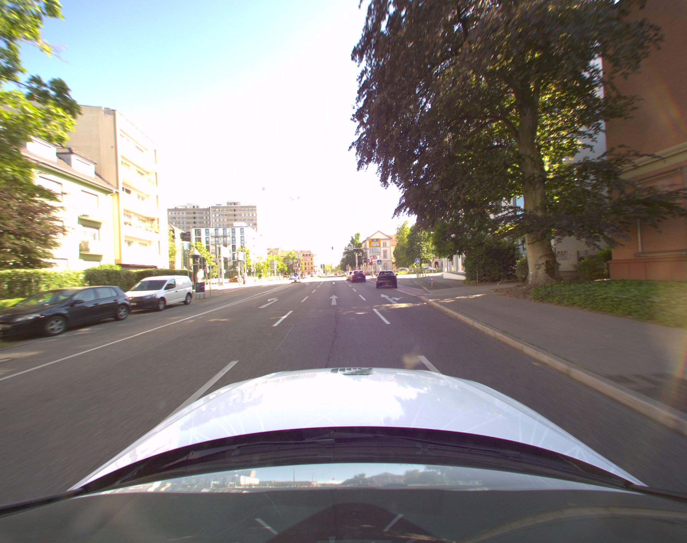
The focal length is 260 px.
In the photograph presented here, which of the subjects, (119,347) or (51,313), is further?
(51,313)

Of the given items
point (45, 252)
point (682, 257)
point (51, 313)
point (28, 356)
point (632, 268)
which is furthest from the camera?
point (45, 252)

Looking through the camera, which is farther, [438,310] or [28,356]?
[438,310]

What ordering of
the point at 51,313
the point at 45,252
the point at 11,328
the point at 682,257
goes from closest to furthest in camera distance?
the point at 11,328, the point at 51,313, the point at 682,257, the point at 45,252

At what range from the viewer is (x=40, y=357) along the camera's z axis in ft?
18.2

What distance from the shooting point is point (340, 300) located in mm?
13771

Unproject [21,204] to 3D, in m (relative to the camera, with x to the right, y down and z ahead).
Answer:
(-17.46, -3.45, 13.73)

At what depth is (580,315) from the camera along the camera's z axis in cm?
662

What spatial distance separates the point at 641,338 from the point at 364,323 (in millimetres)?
5663

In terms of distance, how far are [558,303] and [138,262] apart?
116 ft

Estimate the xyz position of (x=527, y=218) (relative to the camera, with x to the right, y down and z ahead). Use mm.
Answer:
(6519, -1862, 9344)

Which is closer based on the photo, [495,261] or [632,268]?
[632,268]

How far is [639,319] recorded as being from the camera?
5863 mm

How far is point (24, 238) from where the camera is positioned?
44.1 ft

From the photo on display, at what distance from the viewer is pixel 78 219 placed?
71.4 ft

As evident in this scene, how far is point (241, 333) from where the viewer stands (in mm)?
6713

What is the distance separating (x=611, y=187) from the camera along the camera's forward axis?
28.8 ft

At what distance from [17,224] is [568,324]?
2251cm

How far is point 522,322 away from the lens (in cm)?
649

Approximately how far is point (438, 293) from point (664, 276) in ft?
30.0

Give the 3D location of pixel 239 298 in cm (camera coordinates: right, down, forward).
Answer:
(-761, 198, 1800)

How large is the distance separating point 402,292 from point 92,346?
1480cm

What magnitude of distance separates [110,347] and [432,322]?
8158 mm
